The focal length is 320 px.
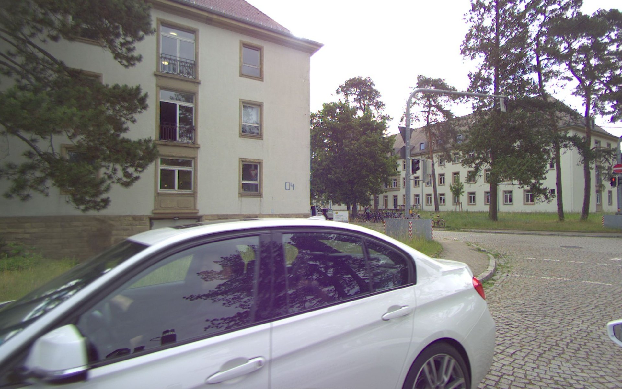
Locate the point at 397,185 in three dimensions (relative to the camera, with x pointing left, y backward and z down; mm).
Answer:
(-17981, -68451, -2414)

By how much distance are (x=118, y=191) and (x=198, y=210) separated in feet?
12.9

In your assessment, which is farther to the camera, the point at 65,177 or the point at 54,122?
the point at 65,177

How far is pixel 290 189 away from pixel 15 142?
532 inches

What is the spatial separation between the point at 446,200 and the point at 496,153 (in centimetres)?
3614

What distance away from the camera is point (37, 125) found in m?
7.79

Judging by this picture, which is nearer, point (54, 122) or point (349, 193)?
point (54, 122)

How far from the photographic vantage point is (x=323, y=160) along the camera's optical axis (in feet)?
105

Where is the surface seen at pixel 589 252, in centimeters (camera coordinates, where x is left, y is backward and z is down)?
(-915, -1059, 176)

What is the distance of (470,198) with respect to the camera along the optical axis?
178 ft

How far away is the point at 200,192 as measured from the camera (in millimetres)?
17907

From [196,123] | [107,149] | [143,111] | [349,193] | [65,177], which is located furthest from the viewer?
[349,193]

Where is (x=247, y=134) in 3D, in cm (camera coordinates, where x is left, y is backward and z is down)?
(398, -1933, -366)

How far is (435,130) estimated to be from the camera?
49.5 meters

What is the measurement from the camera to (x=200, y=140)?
58.8 ft

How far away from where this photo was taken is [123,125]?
549 inches

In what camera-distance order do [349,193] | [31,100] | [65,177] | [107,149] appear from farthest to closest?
[349,193] > [107,149] > [65,177] > [31,100]

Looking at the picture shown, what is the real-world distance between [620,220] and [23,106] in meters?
29.5

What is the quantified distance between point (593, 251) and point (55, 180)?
16575 millimetres

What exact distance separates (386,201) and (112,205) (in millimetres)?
61404

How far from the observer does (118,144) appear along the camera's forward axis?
37.1 ft

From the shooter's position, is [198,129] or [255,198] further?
[255,198]

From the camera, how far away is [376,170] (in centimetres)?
3391
